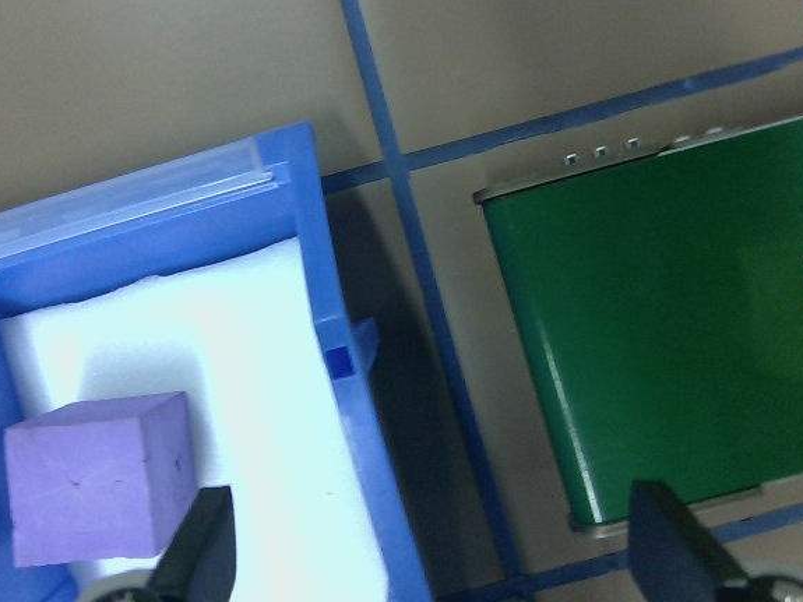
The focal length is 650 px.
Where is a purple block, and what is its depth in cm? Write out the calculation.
Location: (101, 476)
Opposite edges: (8, 488), (193, 472)
Span in pixels = √((193 − 8)² + (488 − 472)²) = 186 px
Actual span ≈ 8.0 cm
Distance from the camera = focal length × actual span ÷ span in pixels = 650 × 8.0 ÷ 186 = 28.0 cm
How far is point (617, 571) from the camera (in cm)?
34.7
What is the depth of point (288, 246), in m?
0.327
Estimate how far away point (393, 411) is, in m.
0.355
